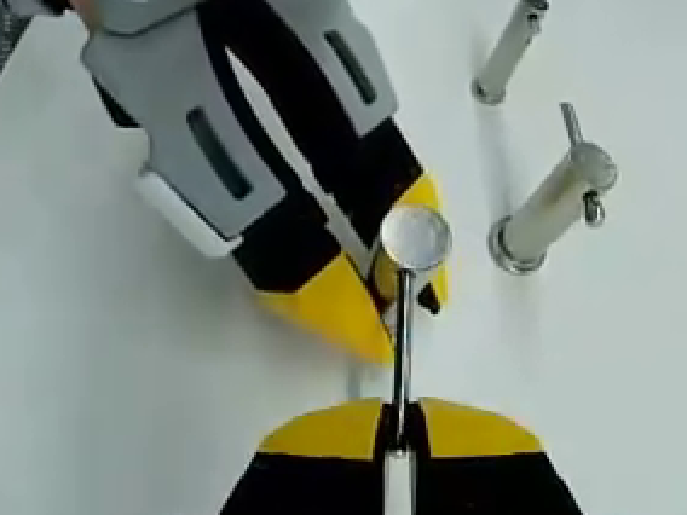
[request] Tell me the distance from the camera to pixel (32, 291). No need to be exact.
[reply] 175 millimeters
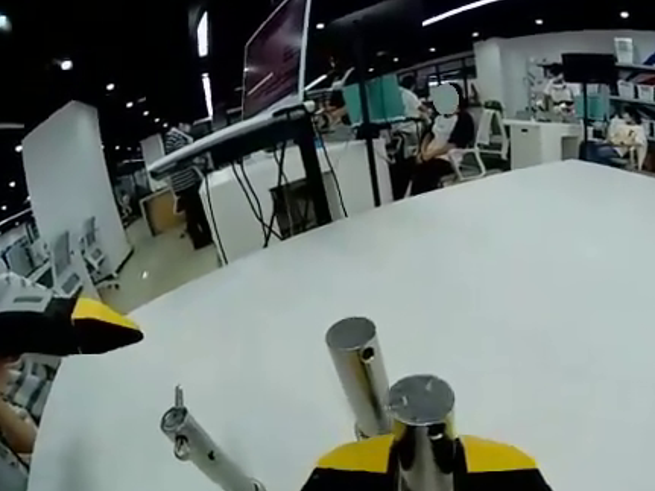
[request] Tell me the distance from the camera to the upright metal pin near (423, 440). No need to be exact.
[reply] 78 millimeters
